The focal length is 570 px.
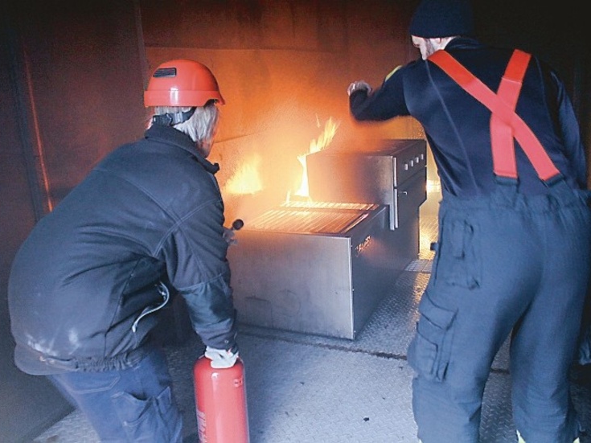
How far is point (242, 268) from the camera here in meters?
3.58

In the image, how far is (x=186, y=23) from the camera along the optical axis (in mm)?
3337

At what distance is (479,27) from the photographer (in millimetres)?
4788

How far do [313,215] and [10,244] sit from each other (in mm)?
1936

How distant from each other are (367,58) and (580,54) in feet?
7.83

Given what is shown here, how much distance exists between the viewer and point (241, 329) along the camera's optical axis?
12.2 feet

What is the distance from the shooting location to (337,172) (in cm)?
407

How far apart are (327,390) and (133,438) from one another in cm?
127

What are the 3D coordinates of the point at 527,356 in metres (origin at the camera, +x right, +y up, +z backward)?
(0.82, -0.47, -2.01)

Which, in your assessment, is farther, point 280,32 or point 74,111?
point 280,32

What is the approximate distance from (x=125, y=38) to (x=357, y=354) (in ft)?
7.06

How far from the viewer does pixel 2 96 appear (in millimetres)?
2361

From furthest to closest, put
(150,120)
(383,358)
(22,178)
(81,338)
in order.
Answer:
1. (383,358)
2. (22,178)
3. (150,120)
4. (81,338)

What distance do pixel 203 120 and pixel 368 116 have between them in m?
0.67

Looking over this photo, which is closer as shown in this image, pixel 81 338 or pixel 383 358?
pixel 81 338

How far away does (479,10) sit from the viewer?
4776 mm

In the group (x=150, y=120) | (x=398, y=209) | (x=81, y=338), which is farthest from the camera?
(x=398, y=209)

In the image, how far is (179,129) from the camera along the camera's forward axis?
2.00 m

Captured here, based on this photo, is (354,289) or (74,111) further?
(354,289)

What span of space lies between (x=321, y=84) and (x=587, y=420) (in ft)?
10.8

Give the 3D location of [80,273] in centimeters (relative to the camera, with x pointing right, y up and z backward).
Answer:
(-66, -16, -174)

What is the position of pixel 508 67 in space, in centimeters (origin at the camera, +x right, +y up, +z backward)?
(71, 52, -191)

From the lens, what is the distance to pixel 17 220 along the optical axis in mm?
2457
